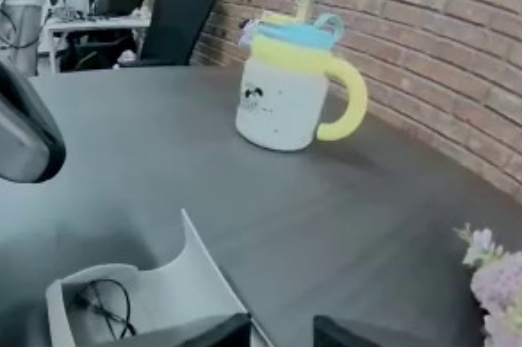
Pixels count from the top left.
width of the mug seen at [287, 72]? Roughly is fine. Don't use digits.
Fifteen centimetres
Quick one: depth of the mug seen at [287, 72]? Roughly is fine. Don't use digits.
Thirty centimetres
